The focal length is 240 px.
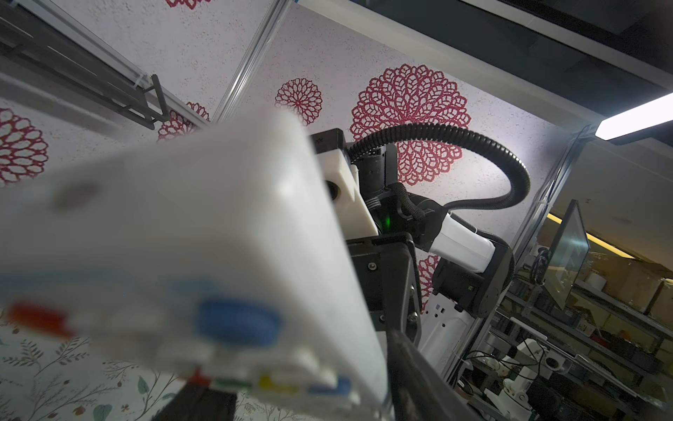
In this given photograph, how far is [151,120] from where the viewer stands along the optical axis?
20.79 inches

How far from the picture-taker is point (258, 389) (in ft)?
0.199

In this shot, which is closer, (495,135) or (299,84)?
(495,135)

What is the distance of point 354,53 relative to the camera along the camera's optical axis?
79.0cm

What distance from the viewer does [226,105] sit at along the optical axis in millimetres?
812

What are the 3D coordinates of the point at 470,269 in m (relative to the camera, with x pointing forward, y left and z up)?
(0.395, -0.259, -0.097)

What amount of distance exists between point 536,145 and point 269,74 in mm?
864

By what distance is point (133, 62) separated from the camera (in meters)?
0.519

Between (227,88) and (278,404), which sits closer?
(278,404)

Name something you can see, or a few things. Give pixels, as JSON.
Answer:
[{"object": "coloured buttons", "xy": [237, 320]}]

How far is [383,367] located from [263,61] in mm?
965

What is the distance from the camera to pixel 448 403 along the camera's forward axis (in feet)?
0.197

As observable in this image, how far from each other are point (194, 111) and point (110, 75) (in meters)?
0.267

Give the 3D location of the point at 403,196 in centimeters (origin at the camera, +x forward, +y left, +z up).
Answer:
(26.0, -9.6, 1.2)

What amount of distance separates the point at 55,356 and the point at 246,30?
0.858 m

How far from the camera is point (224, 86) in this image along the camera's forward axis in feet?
2.563

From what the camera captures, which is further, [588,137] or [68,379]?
[588,137]

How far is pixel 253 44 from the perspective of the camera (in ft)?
2.662
